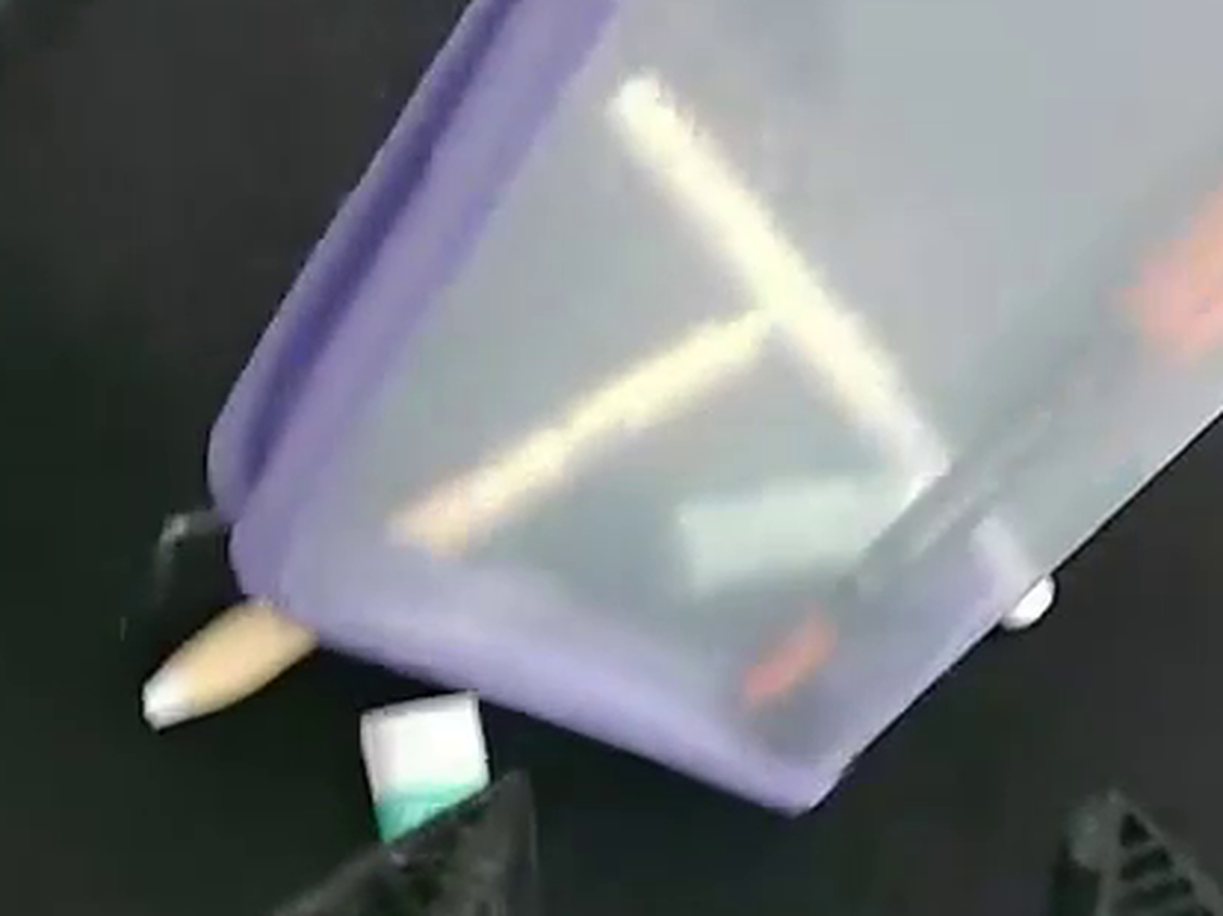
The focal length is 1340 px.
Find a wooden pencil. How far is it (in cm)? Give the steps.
Location: (228, 663)
Endpoints: (198, 632), (244, 698)
Apparent size = √((244 - 198)² + (698 - 632)²) = 80 px
Physical size ≈ 1.3 cm
Depth = focal length × physical size / apparent size = 1340 × 1.3 / 80 = 21.8 cm
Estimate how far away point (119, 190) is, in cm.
23.3
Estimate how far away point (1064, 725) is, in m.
0.305
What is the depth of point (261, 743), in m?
0.229
